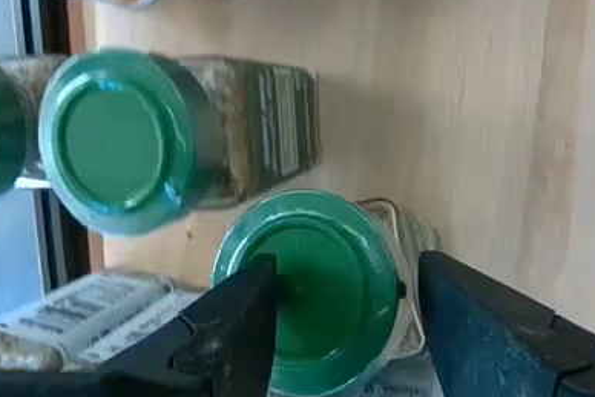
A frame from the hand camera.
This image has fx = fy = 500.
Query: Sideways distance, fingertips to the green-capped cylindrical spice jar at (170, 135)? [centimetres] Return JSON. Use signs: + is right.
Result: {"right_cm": -3.9}
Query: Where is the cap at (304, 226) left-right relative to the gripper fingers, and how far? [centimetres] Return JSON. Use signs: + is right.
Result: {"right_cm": -0.9}
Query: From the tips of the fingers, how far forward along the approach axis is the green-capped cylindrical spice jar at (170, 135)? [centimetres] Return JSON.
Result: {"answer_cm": 1.1}
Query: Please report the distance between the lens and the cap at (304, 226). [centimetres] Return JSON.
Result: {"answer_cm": 10.3}
